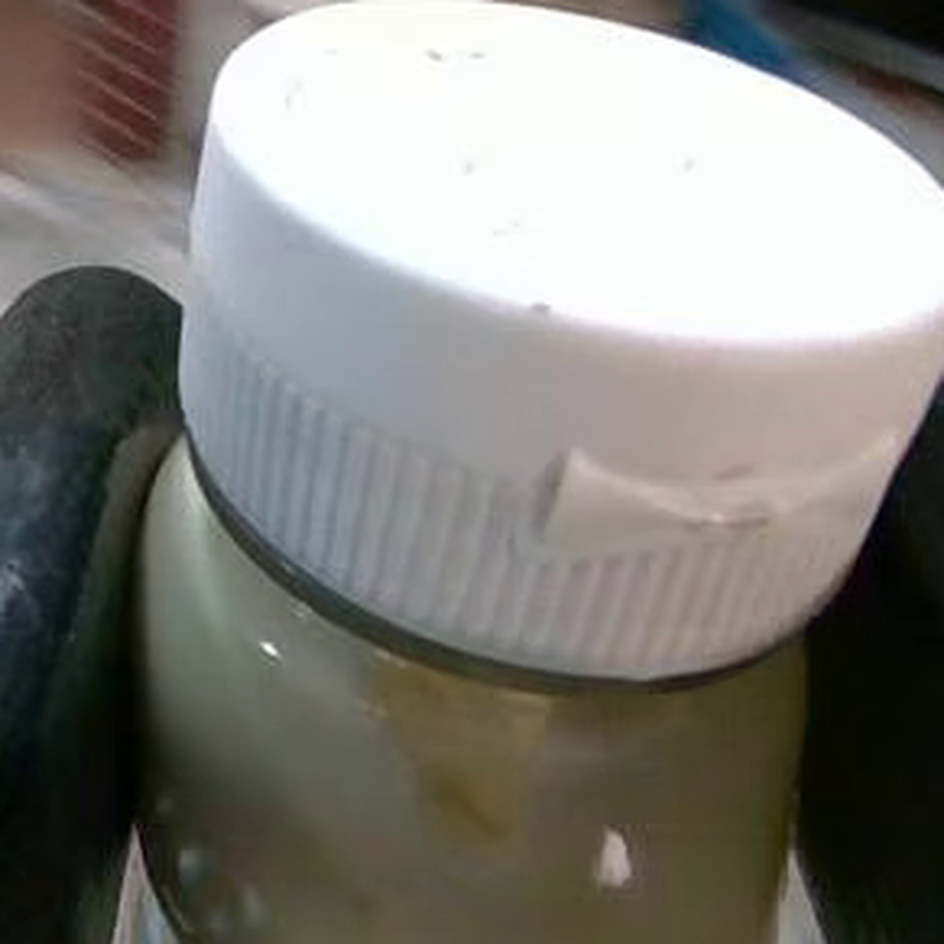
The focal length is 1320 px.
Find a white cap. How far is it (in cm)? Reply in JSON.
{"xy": [579, 319], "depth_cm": 5.5}
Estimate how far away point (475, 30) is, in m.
0.080
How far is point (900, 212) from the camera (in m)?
0.067
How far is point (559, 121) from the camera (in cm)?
7.1
